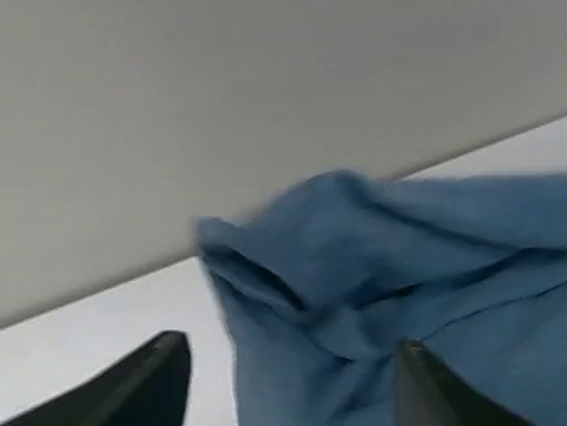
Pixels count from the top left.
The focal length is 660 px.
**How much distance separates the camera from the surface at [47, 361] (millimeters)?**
510

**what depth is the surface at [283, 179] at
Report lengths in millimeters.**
512

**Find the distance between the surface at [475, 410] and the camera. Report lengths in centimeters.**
9

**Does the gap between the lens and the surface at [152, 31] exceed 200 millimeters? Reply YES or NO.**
YES

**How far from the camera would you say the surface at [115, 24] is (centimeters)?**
35

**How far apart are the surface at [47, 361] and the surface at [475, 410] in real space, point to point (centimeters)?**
47

